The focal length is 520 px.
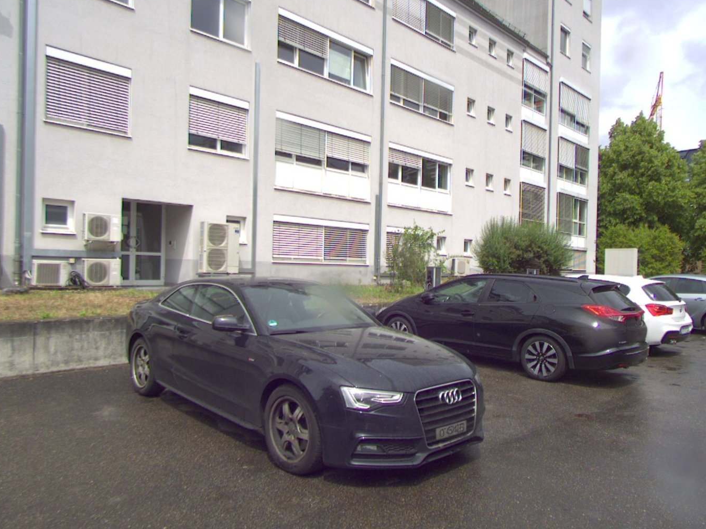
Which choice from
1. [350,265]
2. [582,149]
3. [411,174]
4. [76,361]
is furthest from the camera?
[582,149]

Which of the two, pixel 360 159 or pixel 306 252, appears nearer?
pixel 306 252

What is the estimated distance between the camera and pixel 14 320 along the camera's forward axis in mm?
6382

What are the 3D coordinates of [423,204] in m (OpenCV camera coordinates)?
(2.87, -2.35, 21.27)

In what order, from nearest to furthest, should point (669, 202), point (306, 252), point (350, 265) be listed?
point (306, 252)
point (350, 265)
point (669, 202)

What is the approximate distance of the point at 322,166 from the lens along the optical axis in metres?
17.3

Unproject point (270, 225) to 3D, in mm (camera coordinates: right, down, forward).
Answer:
(-2504, -1133, 15692)

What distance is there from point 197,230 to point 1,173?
464cm

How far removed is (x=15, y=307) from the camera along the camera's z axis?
7.50 m

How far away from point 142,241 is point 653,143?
1575 inches

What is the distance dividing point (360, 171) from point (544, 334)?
12.3 m

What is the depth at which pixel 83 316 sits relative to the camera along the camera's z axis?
7033 millimetres

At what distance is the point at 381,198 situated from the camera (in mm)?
19104

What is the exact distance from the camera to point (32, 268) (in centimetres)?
1096

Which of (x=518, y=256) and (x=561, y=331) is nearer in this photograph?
(x=561, y=331)

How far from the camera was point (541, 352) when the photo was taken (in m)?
7.30

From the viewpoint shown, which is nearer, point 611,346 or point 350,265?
point 611,346

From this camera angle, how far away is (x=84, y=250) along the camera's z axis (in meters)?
11.9

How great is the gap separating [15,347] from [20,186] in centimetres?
606

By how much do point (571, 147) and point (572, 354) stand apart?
2672 cm

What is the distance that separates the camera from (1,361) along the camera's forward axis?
6.24 m

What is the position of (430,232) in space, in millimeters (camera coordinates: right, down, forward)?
(2609, -1055, 17775)

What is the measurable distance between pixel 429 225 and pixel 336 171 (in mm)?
5309
